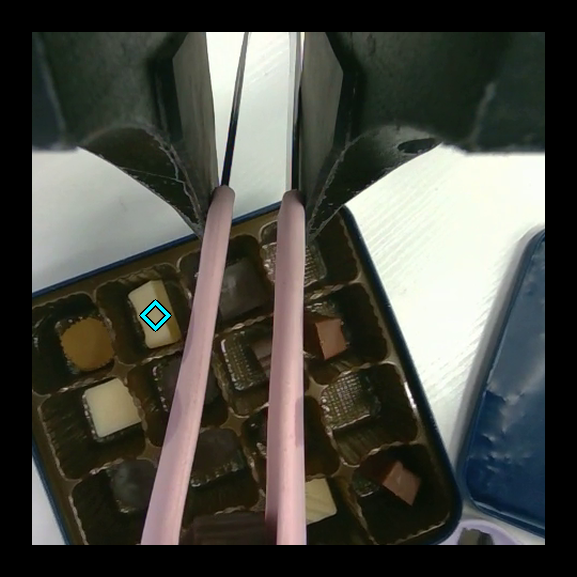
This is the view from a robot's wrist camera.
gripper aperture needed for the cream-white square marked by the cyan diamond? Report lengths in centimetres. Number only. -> 1.8
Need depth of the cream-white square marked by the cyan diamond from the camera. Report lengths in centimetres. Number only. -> 23.6
